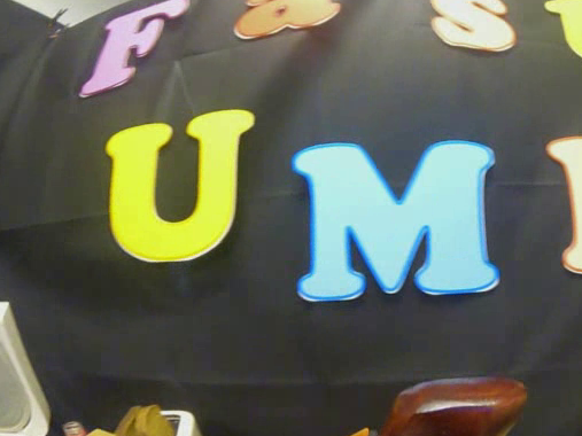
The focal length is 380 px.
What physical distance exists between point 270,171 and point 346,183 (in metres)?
0.14

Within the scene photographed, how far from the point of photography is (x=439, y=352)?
1.801 feet

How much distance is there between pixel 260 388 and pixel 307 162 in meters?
0.47

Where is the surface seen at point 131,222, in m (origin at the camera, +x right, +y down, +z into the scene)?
(-0.327, -0.004, 0.701)

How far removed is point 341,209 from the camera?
0.63 m

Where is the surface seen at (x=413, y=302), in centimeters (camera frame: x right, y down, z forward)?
(20.3, 15.9, 57.3)

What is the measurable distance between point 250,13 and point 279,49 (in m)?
0.17

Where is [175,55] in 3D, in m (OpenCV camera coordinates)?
(-0.296, -0.429, 0.755)

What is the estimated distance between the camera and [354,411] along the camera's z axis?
0.57 metres

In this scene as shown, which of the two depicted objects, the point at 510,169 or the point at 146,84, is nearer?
the point at 510,169

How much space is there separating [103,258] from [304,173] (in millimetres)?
461

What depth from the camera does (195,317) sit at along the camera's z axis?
65.5cm

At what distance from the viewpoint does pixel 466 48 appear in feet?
2.04

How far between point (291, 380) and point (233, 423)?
171 mm

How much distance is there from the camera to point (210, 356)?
0.64 metres

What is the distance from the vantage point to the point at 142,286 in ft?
2.25

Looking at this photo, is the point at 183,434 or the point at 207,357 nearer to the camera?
the point at 183,434

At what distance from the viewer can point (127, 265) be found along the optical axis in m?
0.70

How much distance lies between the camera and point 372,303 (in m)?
0.59

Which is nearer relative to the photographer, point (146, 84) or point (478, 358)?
point (478, 358)

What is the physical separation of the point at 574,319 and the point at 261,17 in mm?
964
